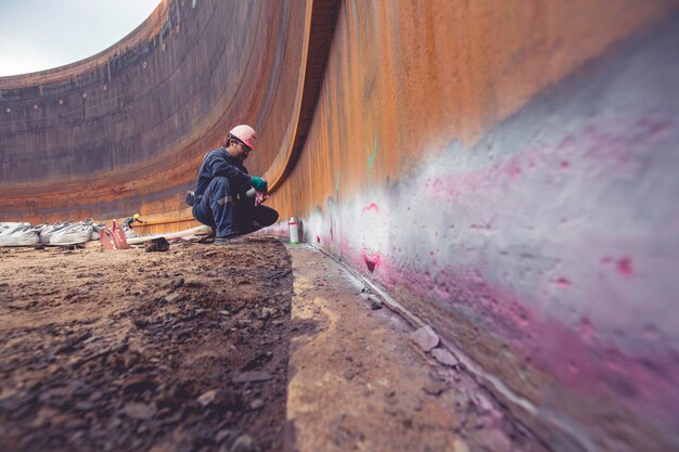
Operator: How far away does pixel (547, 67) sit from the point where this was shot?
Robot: 78.0 centimeters.
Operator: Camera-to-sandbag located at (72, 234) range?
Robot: 383.2 centimeters.
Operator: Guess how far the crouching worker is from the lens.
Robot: 290.0 centimeters.
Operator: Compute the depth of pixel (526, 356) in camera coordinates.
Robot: 82.3 centimeters.
